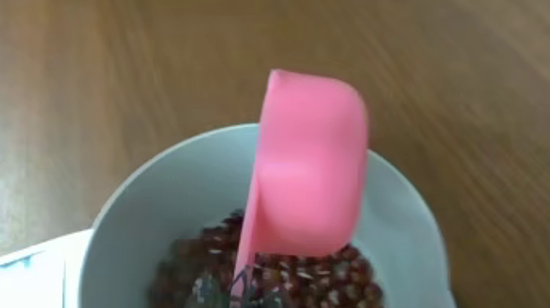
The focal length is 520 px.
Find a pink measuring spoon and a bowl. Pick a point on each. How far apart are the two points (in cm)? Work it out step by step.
Pink measuring spoon: at (303, 207), depth ≈ 11.6 cm
Bowl: at (185, 190), depth ≈ 21.4 cm
Difference in the image plane ≈ 4.0 cm
Depth difference = 21.4 − 11.6 = 9.8 cm
Straight-line distance = √(difference in the image plane² + depth difference²) = √(4.0² + 9.8²) = 10.6 cm
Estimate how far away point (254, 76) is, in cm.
37.0
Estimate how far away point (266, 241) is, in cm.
11.8
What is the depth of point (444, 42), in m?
0.38
